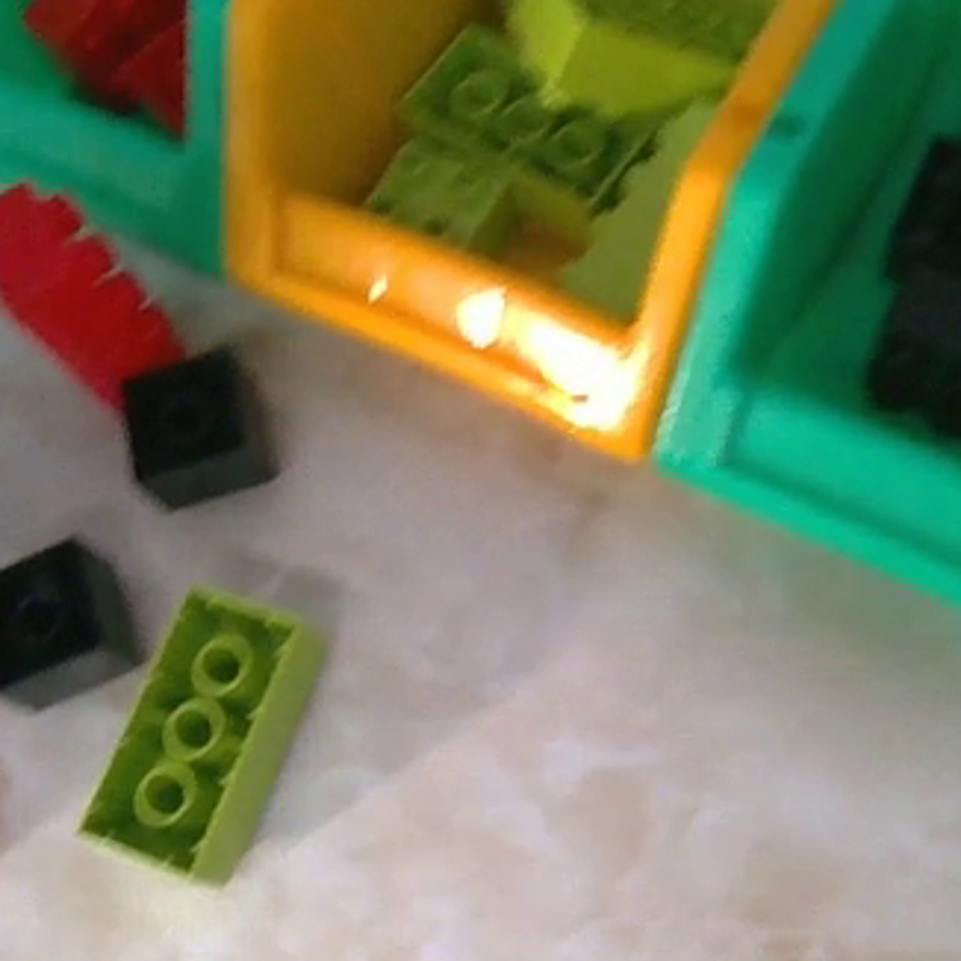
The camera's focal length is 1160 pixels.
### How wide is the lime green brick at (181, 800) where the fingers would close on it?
About 37 mm.

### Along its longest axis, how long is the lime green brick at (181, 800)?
About 63 mm.

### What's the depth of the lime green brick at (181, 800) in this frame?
About 273 mm.

